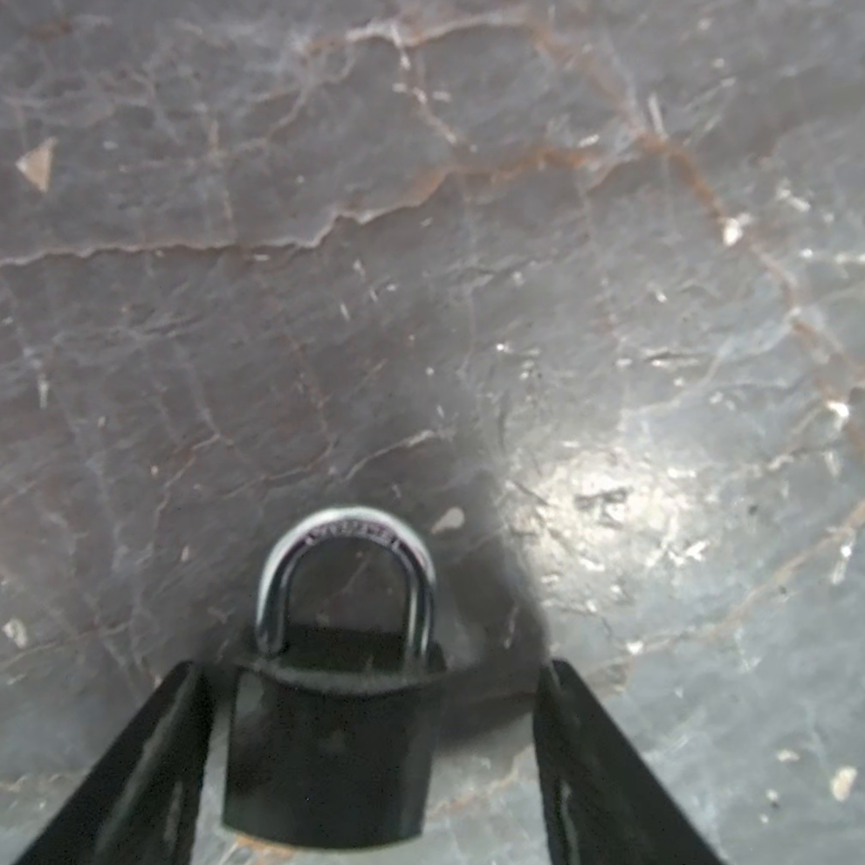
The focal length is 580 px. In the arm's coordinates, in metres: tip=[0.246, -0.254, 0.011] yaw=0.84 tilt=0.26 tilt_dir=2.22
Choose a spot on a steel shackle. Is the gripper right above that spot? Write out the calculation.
Steel shackle: pixel (342, 522)
Where the gripper would land: (362, 702)
Offset right in the picture ~ -0.003 m
Offset up in the picture ~ 0.027 m
Picture right, in the arm's axes = (cos(yaw), sin(yaw)) = (cos(0.84), sin(0.84)) = (0.667, 0.745)
Picture up, in the arm's axes = (-sin(yaw), cos(yaw)) = (-0.745, 0.667)
Move = offset right * picture right + offset up * picture up = -0.003 * (0.667, 0.745) + 0.027 * (-0.745, 0.667) = (-0.022, 0.016) m
Target = tip + move = (0.246, -0.254) + (-0.022, 0.016) = (0.224, -0.238) m
Length of the move = sqrt((-0.022)**2 + 0.016**2) = 0.027 m
Lined up (within 0.02 m)? 0.027 >= 0.02, so no
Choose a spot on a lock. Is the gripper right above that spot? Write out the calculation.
Lock: pixel (336, 693)
Where the gripper would land: (362, 702)
Offset right in the picture ~ -0.004 m
Offset up in the picture ~ 0.009 m
Picture right, in the arm's axes = (cos(yaw), sin(yaw)) = (cos(0.84), sin(0.84)) = (0.667, 0.745)
Picture up, in the arm's axes = (-sin(yaw), cos(yaw)) = (-0.745, 0.667)
Move = offset right * picture right + offset up * picture up = -0.004 * (0.667, 0.745) + 0.009 * (-0.745, 0.667) = (-0.009, 0.003) m
Target = tip + move = (0.246, -0.254) + (-0.009, 0.003) = (0.237, -0.251) m
Length of the move = sqrt((-0.009)**2 + 0.003**2) = 0.009 m
Lined up (within 0.02 m)? 0.009 < 0.02, so yes
